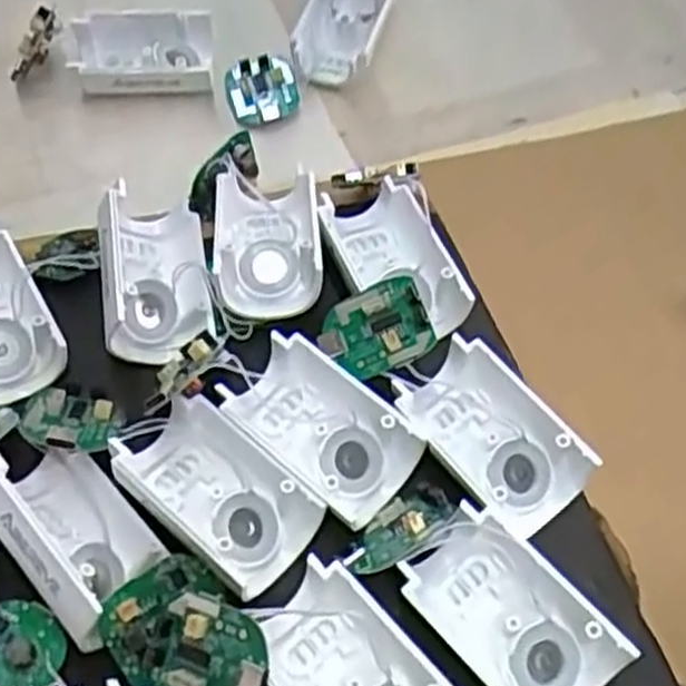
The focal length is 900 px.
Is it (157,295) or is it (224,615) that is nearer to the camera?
(224,615)

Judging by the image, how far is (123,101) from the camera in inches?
14.70

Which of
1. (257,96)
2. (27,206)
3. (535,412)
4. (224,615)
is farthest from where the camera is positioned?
(257,96)

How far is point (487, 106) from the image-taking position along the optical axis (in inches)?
15.12

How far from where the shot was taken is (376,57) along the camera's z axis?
1.256ft

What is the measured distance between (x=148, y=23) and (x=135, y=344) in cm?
16.4

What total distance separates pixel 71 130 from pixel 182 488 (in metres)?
0.184

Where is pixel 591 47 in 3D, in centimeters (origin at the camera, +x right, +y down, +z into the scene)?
(11.3, -13.4, 40.5)

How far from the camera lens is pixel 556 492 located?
272 millimetres

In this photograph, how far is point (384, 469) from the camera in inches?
10.76

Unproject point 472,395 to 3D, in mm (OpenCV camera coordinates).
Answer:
(41, 17, 285)

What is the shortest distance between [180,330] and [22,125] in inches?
5.91

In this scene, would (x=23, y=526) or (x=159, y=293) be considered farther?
(x=159, y=293)

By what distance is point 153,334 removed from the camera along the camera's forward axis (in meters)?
0.292

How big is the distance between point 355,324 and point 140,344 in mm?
70

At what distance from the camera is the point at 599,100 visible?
392mm

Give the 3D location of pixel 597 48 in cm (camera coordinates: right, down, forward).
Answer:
(11.5, -13.4, 40.5)

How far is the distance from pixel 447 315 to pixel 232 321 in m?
0.072

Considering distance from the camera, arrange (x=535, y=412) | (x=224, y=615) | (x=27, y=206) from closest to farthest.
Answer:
(x=224, y=615) → (x=535, y=412) → (x=27, y=206)

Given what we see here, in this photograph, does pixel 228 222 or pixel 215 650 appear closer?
pixel 215 650

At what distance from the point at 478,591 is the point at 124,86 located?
0.244 m

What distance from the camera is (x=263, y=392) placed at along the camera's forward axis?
285 mm

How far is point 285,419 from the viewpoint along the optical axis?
0.926 feet
